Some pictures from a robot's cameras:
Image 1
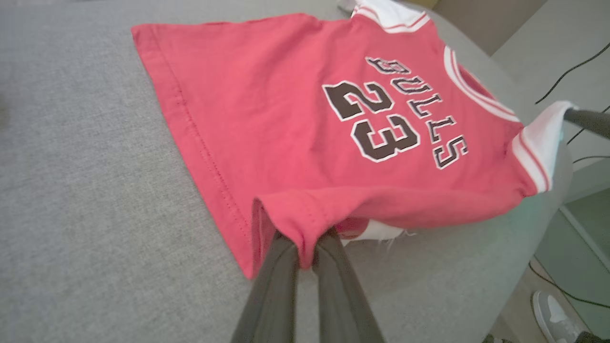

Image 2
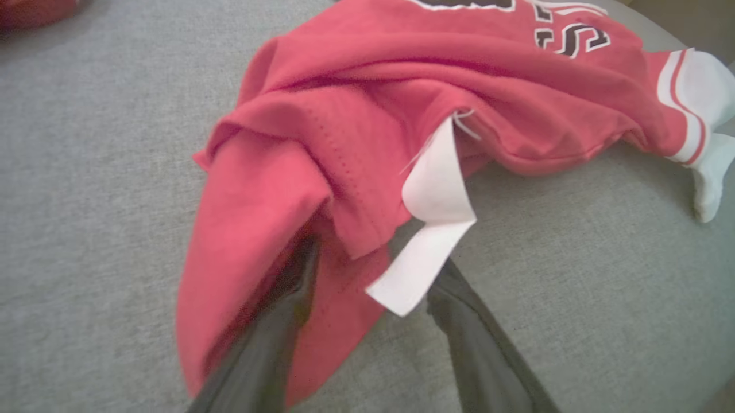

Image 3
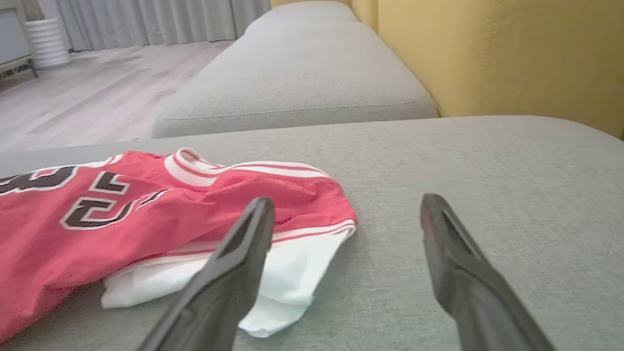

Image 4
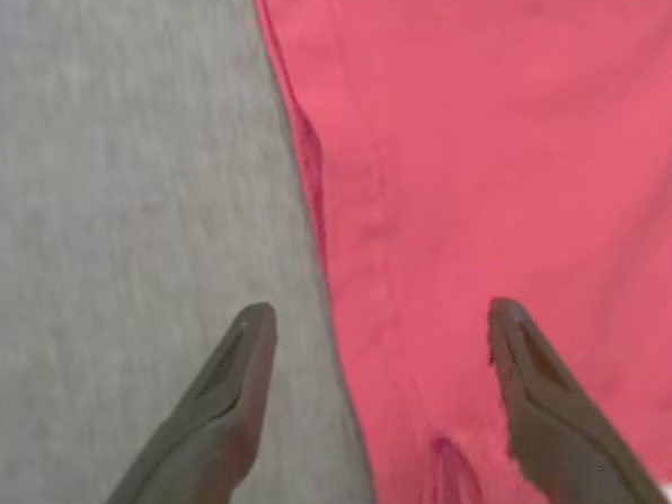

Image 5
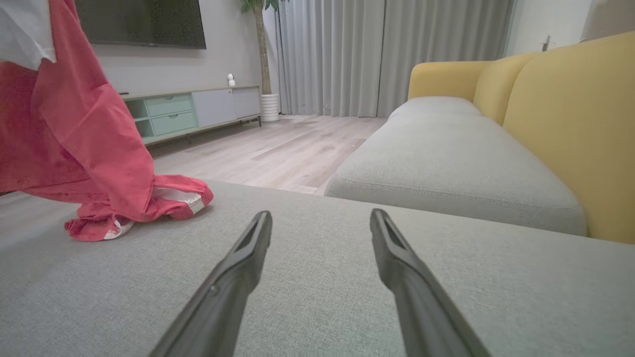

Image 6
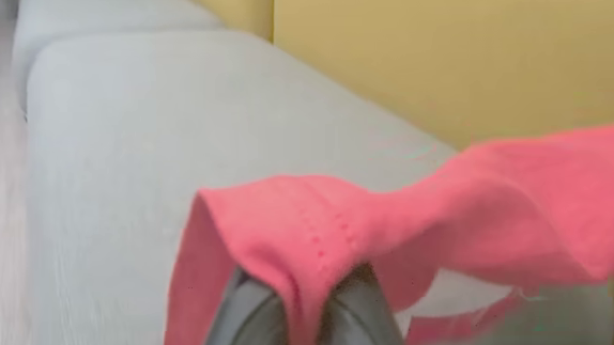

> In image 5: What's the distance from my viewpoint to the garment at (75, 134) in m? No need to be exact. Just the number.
0.31
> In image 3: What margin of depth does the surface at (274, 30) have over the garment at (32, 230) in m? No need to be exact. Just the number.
1.12
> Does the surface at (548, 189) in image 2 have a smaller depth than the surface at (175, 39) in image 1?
yes
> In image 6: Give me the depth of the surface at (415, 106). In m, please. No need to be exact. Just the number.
0.90
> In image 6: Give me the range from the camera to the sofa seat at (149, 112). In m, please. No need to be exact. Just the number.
0.77
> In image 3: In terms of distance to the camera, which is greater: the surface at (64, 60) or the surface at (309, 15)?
surface at (64, 60)
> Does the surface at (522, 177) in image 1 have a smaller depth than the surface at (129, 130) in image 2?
no
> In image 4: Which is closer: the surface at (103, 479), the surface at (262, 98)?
surface at (103, 479)
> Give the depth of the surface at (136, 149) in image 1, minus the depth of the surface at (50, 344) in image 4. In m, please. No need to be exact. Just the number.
0.05
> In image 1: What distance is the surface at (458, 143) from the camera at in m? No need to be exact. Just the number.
0.26
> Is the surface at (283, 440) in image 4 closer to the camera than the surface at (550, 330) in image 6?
yes
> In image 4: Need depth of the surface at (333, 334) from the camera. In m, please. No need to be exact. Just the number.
0.13
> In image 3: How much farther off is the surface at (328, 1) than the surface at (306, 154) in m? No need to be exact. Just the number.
2.21
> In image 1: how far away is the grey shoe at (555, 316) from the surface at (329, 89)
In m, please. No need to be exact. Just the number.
0.92
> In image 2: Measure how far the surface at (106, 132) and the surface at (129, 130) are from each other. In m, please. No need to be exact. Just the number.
0.01
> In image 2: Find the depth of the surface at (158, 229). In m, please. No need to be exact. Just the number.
0.11
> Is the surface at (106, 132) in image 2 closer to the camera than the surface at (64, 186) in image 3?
yes
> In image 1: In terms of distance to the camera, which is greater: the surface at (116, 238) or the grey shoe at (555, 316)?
grey shoe at (555, 316)
